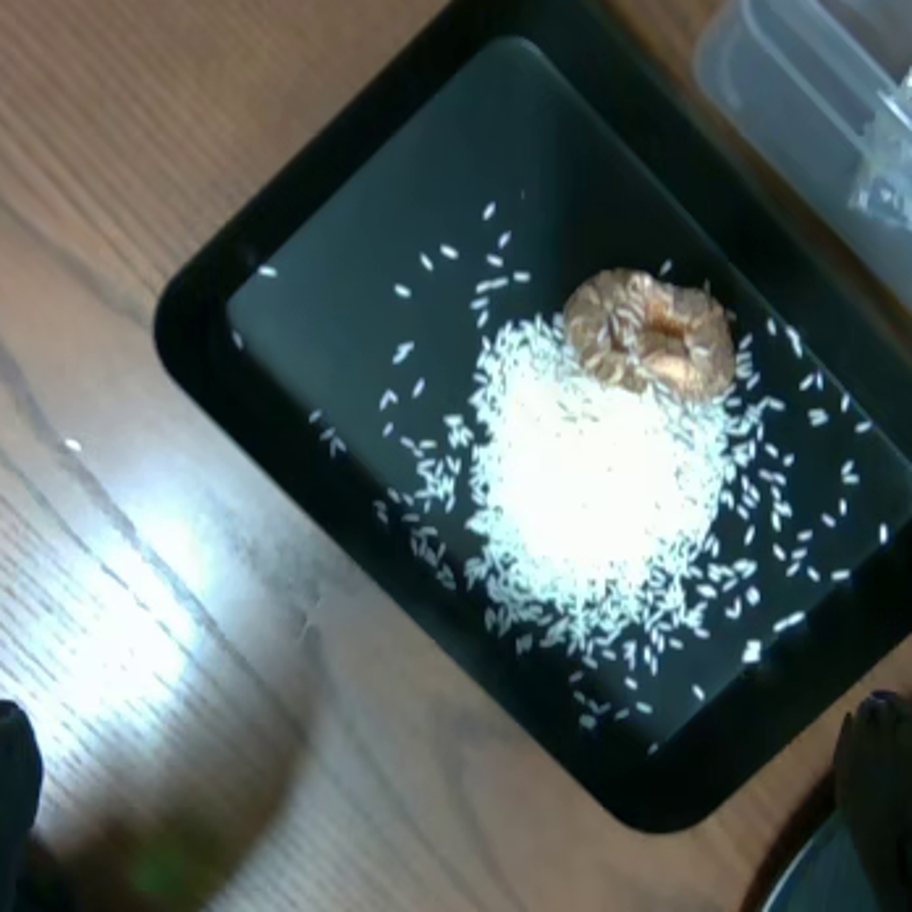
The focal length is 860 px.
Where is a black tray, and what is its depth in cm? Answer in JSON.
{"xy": [520, 124], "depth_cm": 31.6}
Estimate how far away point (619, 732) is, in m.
0.35
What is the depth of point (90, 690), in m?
0.34
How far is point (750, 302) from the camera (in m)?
0.33
